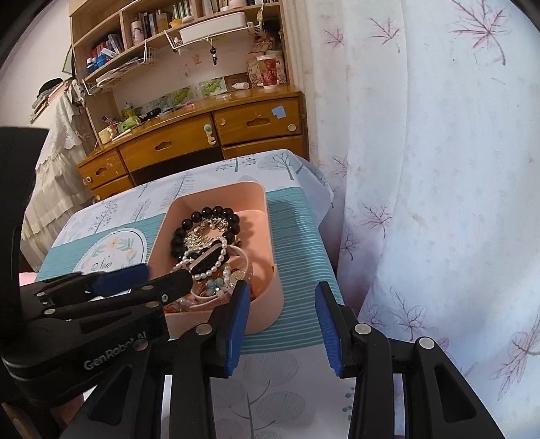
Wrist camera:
<question>How do the point at (422, 137) and the point at (170, 237) compare, which is closer to the camera?</question>
<answer>the point at (422, 137)</answer>
<question>The point at (112, 274) is how far from the camera?</question>
<answer>~13.4 centimeters</answer>
<question>Which is closest to the camera between the point at (379, 132) and the point at (324, 206)?</question>
<answer>the point at (379, 132)</answer>
<question>camera to the point at (361, 73) distance pls</question>
<answer>~26.2 centimeters</answer>
